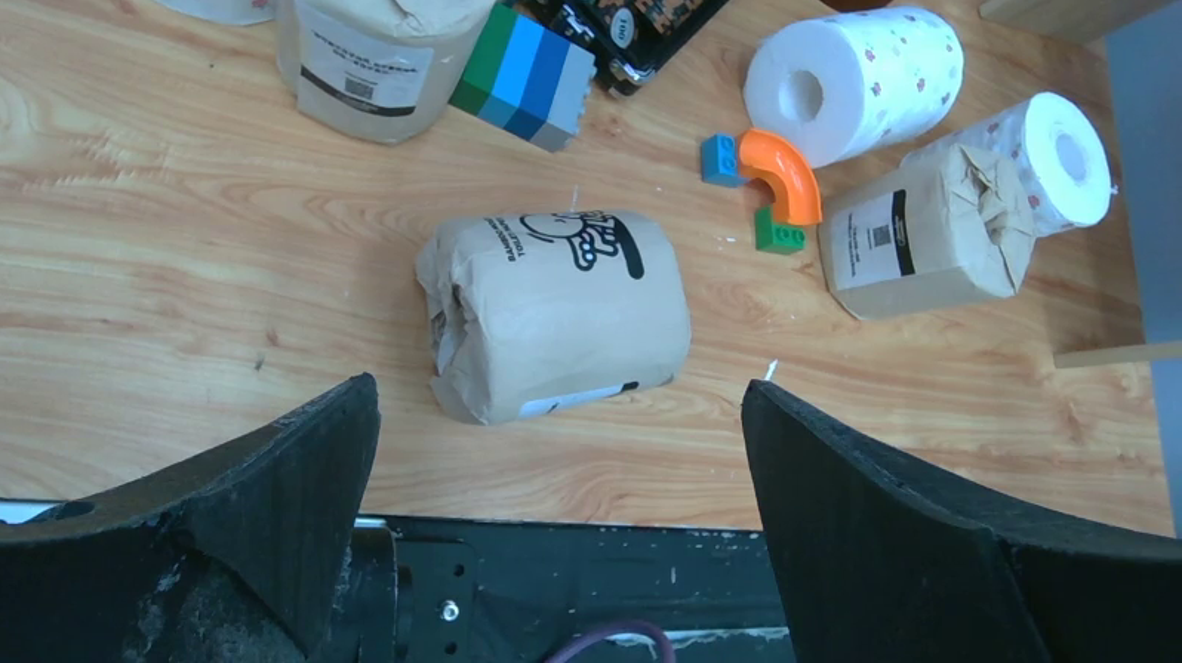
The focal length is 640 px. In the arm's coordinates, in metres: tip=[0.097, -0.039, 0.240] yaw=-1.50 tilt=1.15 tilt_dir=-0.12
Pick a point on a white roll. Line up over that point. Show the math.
White roll: at (856, 74)
Spot straight below the gripper: (394, 427)
Offset right in the image ≈ 0.272 m
Offset up in the image ≈ 0.235 m
Image right, in the arm's axes = (cos(yaw), sin(yaw)) = (cos(-1.50), sin(-1.50)) = (0.071, -0.997)
Image up, in the arm's axes = (-sin(yaw), cos(yaw)) = (0.997, 0.071)
Move = offset right · image right + offset up · image up = 0.272 · (0.071, -0.997) + 0.235 · (0.997, 0.071) = (0.254, -0.254) m
Goal = tip + move = (0.097, -0.039) + (0.254, -0.254) = (0.351, -0.293) m
Length of the move = √(0.254² + (-0.254)²) = 0.359 m
Lined up before moving (within 0.02 m)? 0.359 ≥ 0.02, so no
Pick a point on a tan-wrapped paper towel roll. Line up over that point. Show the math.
Tan-wrapped paper towel roll: at (556, 293)
Spot straight below the gripper: (394, 427)
Offset right in the image ≈ 0.055 m
Offset up in the image ≈ 0.060 m
Image right, in the arm's axes = (cos(yaw), sin(yaw)) = (cos(-1.50), sin(-1.50)) = (0.071, -0.997)
Image up, in the arm's axes = (-sin(yaw), cos(yaw)) = (0.997, 0.071)
Move = offset right · image right + offset up · image up = 0.055 · (0.071, -0.997) + 0.060 · (0.997, 0.071) = (0.064, -0.051) m
Goal = tip + move = (0.097, -0.039) + (0.064, -0.051) = (0.161, -0.090) m
Length of the move = √(0.064² + (-0.051)²) = 0.082 m
Lined up before moving (within 0.02 m)? 0.082 ≥ 0.02, so no
